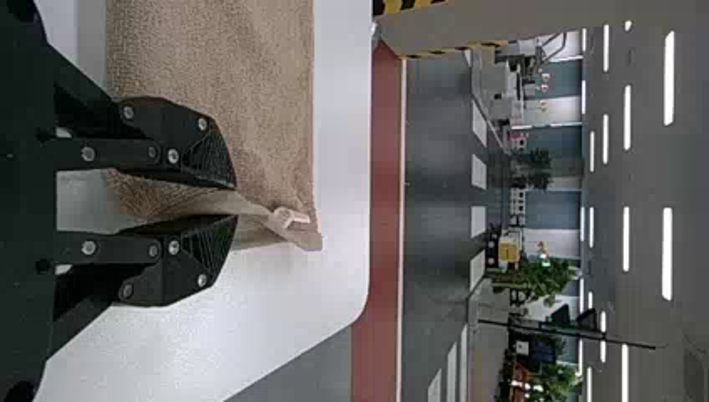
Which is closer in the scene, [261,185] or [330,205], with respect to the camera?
[261,185]

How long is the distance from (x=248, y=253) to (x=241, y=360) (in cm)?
7.8

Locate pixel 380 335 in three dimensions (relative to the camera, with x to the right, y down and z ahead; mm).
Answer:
(151, 1010, 2689)

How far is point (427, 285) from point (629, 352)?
5.655 metres

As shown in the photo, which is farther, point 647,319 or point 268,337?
point 647,319

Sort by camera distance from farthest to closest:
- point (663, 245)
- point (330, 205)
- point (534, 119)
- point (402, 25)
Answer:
1. point (534, 119)
2. point (663, 245)
3. point (402, 25)
4. point (330, 205)

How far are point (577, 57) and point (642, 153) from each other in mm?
7429

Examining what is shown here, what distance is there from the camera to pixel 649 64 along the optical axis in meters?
5.993

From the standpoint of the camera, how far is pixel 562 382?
36.551ft

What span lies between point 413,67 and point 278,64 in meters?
3.315

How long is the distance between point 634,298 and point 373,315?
6456 millimetres

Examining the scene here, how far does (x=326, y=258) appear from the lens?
1.199ft

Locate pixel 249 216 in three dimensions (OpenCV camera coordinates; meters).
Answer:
(-0.080, 0.013, 0.265)

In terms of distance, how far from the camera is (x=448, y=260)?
4.753m

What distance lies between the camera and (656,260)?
549.9 centimetres

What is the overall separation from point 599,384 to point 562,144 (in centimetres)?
778.3

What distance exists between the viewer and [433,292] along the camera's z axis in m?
4.101

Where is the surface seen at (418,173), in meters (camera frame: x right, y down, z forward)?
(0.572, -0.254, 3.536)

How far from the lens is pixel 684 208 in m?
4.521

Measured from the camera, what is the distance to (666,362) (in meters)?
5.000

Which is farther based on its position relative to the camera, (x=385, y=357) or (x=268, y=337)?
(x=385, y=357)

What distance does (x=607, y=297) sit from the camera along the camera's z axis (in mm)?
8850

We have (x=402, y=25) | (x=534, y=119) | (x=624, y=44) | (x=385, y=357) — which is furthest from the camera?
(x=534, y=119)
